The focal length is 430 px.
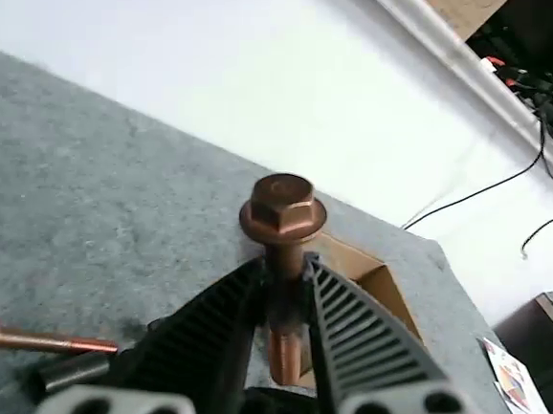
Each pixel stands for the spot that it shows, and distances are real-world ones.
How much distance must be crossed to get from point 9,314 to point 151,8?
29.8 centimetres

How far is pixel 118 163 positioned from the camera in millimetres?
382

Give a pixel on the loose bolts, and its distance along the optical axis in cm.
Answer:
[47, 341], 22.8 cm

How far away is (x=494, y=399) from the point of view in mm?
505

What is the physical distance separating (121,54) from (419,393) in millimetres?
433

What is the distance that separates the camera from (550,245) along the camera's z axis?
0.918 meters

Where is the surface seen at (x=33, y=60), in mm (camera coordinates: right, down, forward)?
(-225, -136, 406)

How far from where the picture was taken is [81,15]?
39.3cm

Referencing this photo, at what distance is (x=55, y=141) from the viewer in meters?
0.353

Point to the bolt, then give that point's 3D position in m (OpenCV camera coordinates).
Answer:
[282,211], at (0.001, 0.001, 0.092)

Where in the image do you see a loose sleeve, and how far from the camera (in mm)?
(71, 373), 218 mm

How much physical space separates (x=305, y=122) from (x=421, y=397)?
0.493 m

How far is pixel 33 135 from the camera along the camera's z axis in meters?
0.342

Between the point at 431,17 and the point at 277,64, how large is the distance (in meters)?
0.167

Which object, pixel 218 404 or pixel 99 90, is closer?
pixel 218 404

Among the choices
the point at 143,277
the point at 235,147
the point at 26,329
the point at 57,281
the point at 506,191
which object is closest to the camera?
the point at 26,329

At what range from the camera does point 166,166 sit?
1.397 feet

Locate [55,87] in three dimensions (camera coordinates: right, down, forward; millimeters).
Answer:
(-204, -111, 405)

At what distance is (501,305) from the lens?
41.30 inches

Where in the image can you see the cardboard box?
[374, 282]

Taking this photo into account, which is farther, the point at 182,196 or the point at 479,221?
the point at 479,221
